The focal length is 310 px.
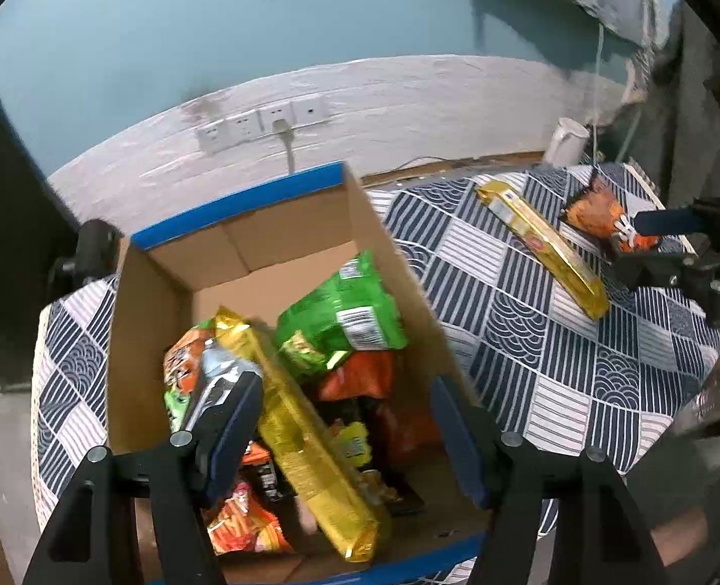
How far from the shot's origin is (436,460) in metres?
0.223

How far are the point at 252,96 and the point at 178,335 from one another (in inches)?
24.58

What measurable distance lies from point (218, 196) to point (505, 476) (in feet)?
3.137

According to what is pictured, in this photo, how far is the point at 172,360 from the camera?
206 millimetres

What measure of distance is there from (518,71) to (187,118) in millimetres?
962

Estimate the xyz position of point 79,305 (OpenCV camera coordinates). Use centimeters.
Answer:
(-41.0, 1.8, 31.8)

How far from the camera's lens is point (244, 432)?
8.6 centimetres

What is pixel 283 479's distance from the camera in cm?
20.3

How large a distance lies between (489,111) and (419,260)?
0.819 m

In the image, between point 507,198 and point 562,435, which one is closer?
point 562,435

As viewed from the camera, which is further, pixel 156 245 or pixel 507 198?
pixel 507 198

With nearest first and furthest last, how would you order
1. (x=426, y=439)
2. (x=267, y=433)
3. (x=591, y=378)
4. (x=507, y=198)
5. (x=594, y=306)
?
(x=267, y=433)
(x=426, y=439)
(x=591, y=378)
(x=594, y=306)
(x=507, y=198)

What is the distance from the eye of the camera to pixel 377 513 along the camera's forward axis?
14.8 cm

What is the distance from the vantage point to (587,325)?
11.70 inches

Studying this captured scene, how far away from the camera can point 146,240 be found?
0.254m

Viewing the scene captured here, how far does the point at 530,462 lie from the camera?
0.063 m

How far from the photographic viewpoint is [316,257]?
1.147 feet

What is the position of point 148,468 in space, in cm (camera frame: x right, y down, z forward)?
(-5.5, 4.7, 5.9)

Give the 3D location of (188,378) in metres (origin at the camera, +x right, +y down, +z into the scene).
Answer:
(-0.123, 0.062, 0.194)

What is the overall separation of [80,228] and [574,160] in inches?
64.61

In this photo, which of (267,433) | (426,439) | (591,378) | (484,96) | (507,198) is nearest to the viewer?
(267,433)

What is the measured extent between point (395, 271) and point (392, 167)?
0.812 m

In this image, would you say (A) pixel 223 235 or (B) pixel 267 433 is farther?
(A) pixel 223 235
